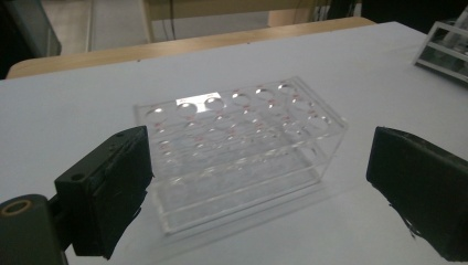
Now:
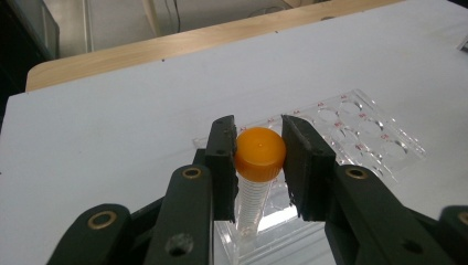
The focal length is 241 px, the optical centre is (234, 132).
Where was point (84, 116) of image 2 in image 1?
[54, 101]
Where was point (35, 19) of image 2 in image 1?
[39, 36]
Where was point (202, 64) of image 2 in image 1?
[174, 65]
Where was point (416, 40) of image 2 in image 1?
[376, 55]
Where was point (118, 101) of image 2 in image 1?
[89, 90]
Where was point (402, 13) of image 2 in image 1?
[366, 34]
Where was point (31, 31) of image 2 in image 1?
[33, 45]
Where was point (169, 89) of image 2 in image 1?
[139, 84]
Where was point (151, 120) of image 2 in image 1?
[116, 107]
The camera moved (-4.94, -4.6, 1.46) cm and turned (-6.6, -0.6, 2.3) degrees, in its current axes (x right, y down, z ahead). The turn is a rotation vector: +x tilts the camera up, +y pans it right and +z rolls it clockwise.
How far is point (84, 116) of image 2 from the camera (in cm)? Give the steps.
In image 1: (54, 101)
Lens distortion: small
With the camera's turn undone = (54, 101) rotated by (6.6, 0.6, -2.3) degrees = (53, 80)
Shift in y = 80 - 116 = -36 px
Pixels from centre = 80 - 132 = -52 px
Depth = (focal length * move down - pixels from centre * move ahead) / shift = (241 * (-4.6) - (-52) * 1.46) / (-36) = (-1108.6 - (-75.92)) / (-36) = -1032.68 / (-36) = 28.7 cm
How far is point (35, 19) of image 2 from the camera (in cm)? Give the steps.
In image 1: (39, 36)
Lens distortion: small
With the camera's turn undone = (39, 36) rotated by (6.6, 0.6, -2.3) degrees = (29, 12)
Shift in y = 12 - 19 = -7 px, too small to triangulate
Depth by eye ~ 125.6 cm
